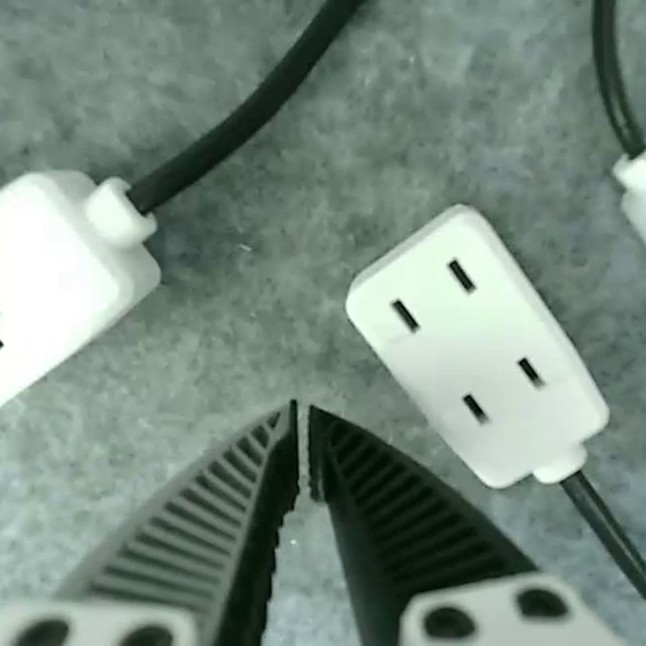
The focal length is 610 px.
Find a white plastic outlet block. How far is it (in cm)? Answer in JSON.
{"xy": [478, 349], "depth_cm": 10.9}
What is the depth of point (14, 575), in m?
0.150
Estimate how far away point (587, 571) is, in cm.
14.7
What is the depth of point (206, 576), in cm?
7.9
